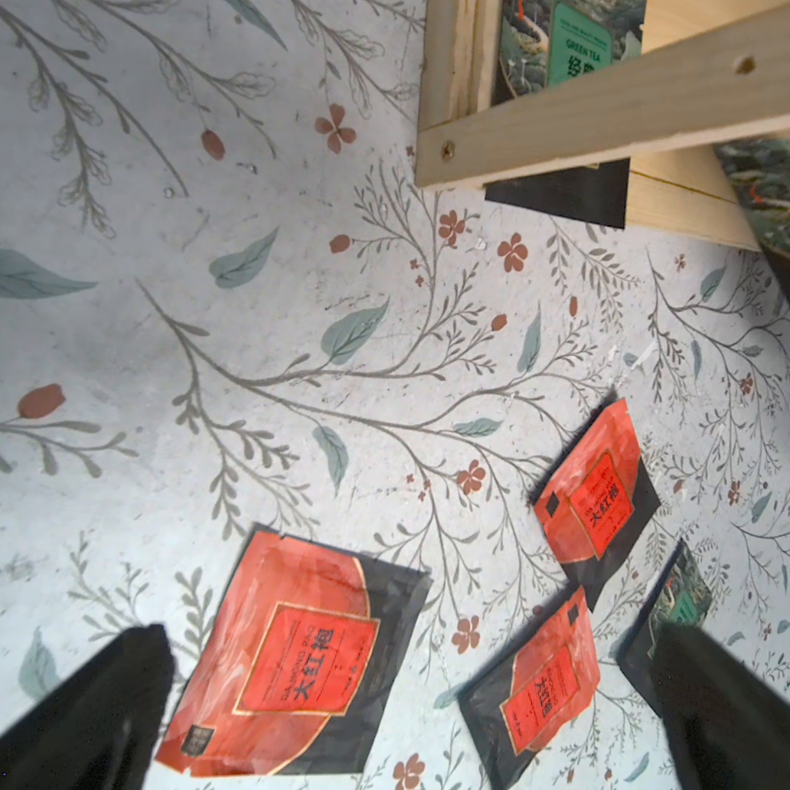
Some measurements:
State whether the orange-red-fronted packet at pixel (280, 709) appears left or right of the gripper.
Left
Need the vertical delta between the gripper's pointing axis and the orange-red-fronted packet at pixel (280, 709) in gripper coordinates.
Down: 10.9 centimeters
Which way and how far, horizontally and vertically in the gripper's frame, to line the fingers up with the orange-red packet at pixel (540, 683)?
Right: 7.2 centimeters, down: 17.8 centimeters
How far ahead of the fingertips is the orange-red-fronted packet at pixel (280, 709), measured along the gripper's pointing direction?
5.4 centimeters
